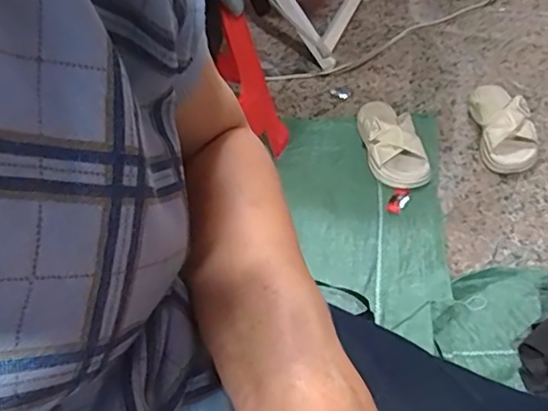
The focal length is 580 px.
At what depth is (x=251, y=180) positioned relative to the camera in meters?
0.333

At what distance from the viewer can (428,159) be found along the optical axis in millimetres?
1068

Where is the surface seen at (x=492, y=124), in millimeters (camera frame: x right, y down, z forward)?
(394, -147, 1035)

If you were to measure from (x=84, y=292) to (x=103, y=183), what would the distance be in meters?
0.040

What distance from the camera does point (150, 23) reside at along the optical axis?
236mm

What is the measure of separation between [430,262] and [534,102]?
1.548 feet

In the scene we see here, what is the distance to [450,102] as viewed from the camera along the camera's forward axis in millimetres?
1182

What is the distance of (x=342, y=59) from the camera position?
1.364 metres

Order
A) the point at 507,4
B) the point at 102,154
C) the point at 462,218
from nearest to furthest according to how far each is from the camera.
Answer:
1. the point at 102,154
2. the point at 462,218
3. the point at 507,4

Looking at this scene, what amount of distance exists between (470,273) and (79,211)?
816 millimetres

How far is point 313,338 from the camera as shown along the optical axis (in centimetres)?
22.9

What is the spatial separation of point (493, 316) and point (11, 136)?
81.2 centimetres

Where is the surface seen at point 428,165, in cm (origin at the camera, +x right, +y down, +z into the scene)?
(28.3, -7.4, 105.5)

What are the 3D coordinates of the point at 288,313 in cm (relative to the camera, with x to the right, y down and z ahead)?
(0.6, 4.5, 24.0)

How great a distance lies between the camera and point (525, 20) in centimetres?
136.2

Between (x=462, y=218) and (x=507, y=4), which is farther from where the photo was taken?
(x=507, y=4)

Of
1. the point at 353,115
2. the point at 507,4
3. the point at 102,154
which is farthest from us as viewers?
the point at 507,4

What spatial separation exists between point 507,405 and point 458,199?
2.301 ft

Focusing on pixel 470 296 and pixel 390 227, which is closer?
pixel 470 296

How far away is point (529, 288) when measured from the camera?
34.63 inches

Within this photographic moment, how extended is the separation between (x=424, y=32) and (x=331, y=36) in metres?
0.226

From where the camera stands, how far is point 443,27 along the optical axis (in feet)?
4.520

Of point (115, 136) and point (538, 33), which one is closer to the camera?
point (115, 136)
